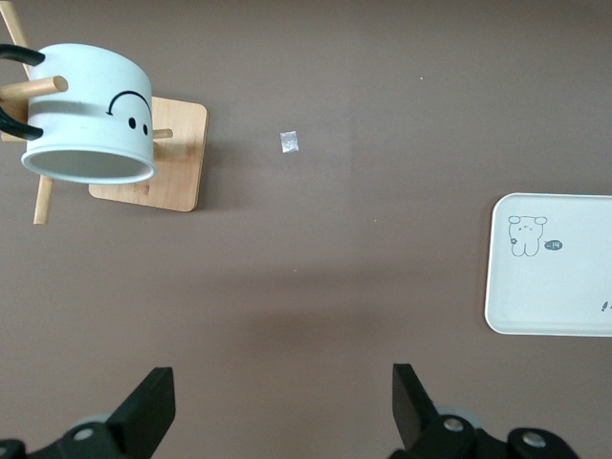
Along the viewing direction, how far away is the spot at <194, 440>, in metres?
0.596 metres

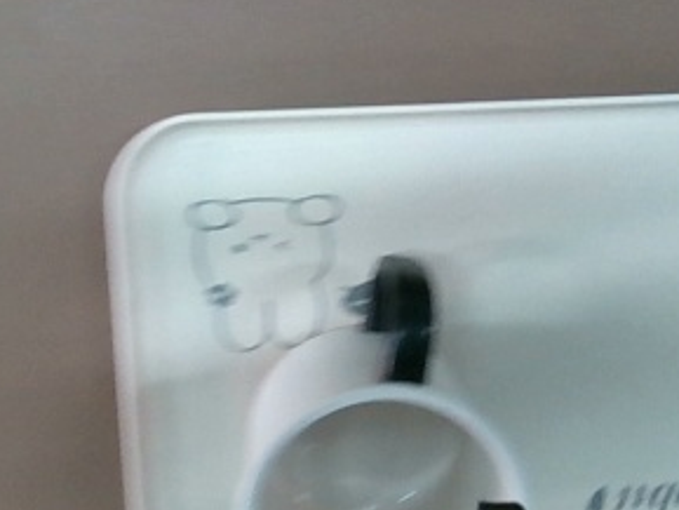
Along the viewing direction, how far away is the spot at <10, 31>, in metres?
0.339 metres

